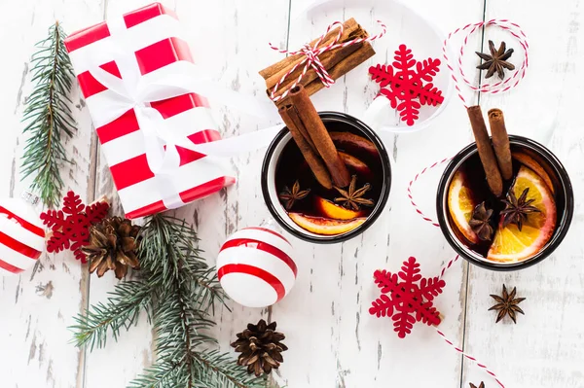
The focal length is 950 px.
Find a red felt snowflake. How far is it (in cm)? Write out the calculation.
Position in the image: (408, 84)
Edges: (394, 56), (423, 104)
Span in pixels = sqrt((423 - 394)^2 + (104 - 56)^2) = 56 px
True span ≈ 4.0 cm
Distance from the camera = focal length * true span / span in pixels = 950 * 4.0 / 56 = 67.9 cm
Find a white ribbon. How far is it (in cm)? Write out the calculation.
Position in the image: (154, 120)
Edges: (93, 67), (239, 153)
Span in pixels = sqrt((239 - 93)^2 + (153 - 67)^2) = 169 px
True span ≈ 11.9 cm
Distance from the camera = focal length * true span / span in pixels = 950 * 11.9 / 169 = 66.9 cm
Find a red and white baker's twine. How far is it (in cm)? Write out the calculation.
Position in the image: (314, 57)
Edges: (270, 94), (380, 20)
Span in pixels = sqrt((380 - 270)^2 + (94 - 20)^2) = 133 px
True span ≈ 9.3 cm
Distance from the camera = focal length * true span / span in pixels = 950 * 9.3 / 133 = 66.4 cm
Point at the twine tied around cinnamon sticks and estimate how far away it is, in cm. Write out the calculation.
Position in the image: (320, 59)
Edges: (267, 89), (385, 26)
Span in pixels = sqrt((385 - 267)^2 + (89 - 26)^2) = 134 px
True span ≈ 9.5 cm
Distance from the camera = focal length * true span / span in pixels = 950 * 9.5 / 134 = 67.4 cm
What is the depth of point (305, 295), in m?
0.698
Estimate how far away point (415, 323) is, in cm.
68.8
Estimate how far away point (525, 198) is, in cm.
60.9
